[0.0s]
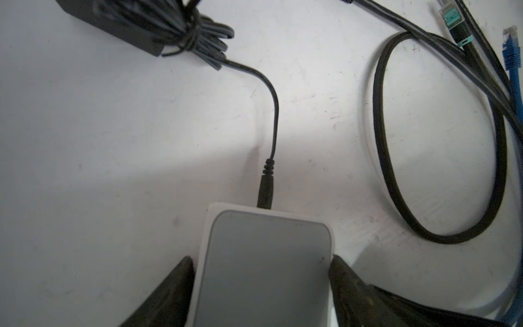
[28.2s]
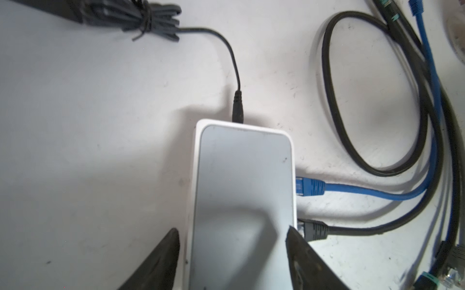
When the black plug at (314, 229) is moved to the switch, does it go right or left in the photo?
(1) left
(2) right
(1) left

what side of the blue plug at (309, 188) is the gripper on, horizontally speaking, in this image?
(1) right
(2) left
(2) left

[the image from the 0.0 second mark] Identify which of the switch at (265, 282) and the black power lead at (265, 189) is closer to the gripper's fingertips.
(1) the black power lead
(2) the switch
(2) the switch

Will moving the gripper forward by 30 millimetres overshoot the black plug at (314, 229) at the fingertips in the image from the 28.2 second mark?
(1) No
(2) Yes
(2) Yes

